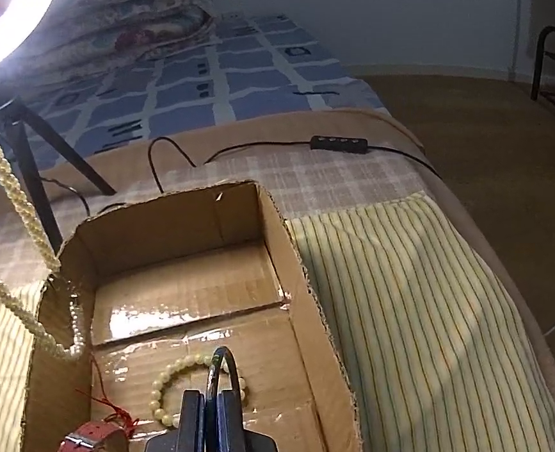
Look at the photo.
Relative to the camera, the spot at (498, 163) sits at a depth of 106.9 centimeters.
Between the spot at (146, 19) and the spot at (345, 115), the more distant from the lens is the spot at (146, 19).
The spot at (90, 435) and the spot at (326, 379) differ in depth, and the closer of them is the spot at (90, 435).
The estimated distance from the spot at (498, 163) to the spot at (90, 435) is 123.5 centimeters.
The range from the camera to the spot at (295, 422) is 21.7 centimeters.
